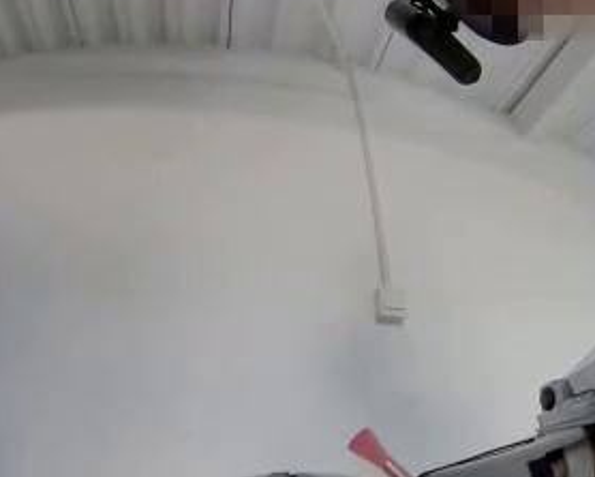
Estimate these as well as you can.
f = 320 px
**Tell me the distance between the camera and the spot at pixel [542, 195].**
around 148.6cm

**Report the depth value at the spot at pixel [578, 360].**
around 98.7cm

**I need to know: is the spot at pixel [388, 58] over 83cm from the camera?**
yes

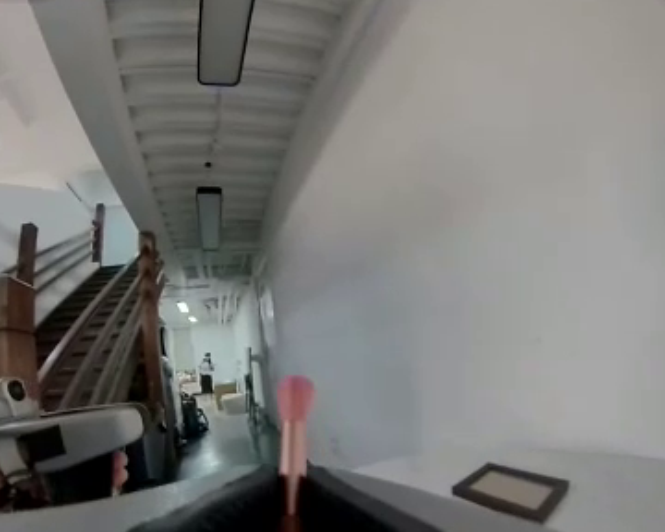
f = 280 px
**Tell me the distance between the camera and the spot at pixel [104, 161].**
around 166.5cm

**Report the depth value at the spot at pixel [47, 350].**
around 185.1cm

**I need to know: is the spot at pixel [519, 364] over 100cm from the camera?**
no

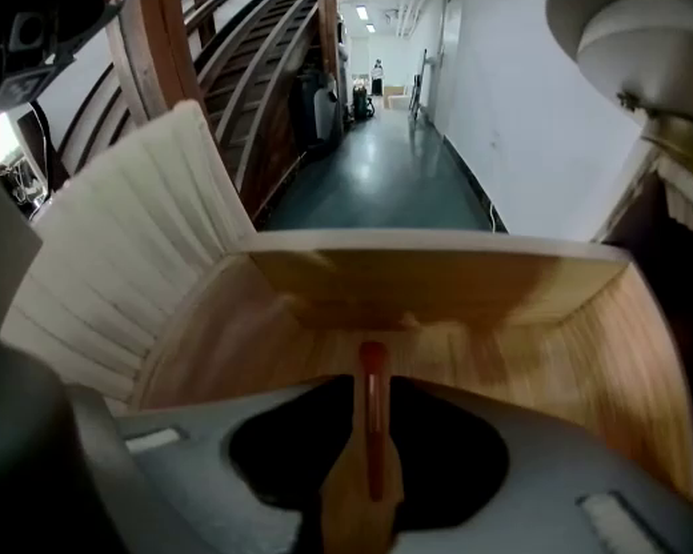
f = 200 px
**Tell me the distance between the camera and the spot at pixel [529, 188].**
around 66.3cm

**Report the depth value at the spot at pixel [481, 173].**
around 113.2cm

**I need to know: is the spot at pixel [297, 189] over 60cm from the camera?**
yes

